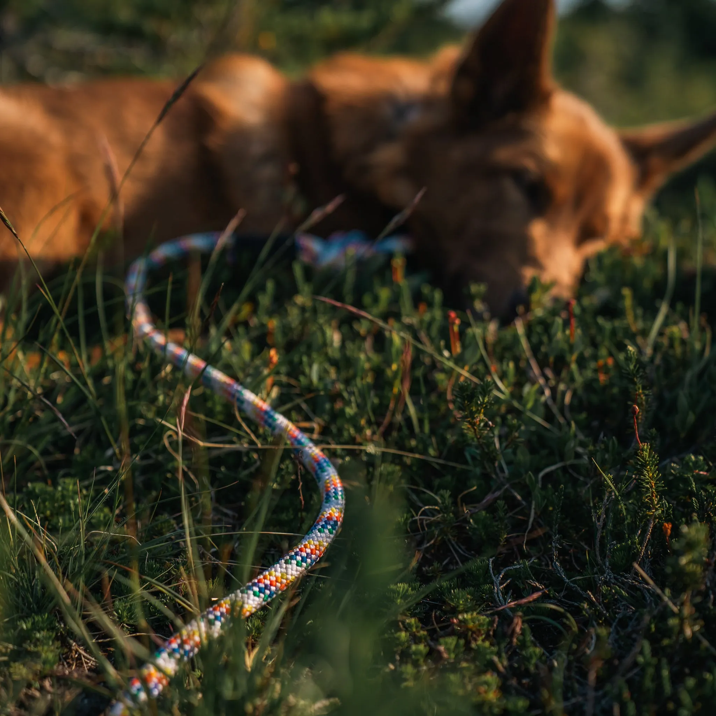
From this photo, how wide is the red plant stem seen at (x=454, y=333)?
0.5 cm
How big is the red plant stem seen at (x=454, y=333) along its longest side?
2.3 cm
